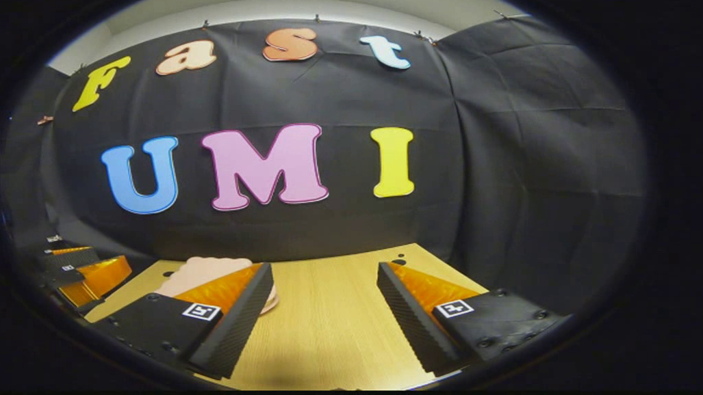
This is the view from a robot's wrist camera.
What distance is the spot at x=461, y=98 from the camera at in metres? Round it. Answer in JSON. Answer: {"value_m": 0.72}
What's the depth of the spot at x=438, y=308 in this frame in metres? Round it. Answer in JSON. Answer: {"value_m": 0.07}
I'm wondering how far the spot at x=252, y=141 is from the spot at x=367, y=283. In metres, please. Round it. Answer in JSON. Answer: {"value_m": 0.59}
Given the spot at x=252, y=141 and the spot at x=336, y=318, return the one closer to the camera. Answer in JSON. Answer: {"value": "spot at x=336, y=318"}
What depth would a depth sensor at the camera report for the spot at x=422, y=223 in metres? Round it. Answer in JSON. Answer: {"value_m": 0.81}
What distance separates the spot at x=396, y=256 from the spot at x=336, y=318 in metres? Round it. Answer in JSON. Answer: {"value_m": 0.38}
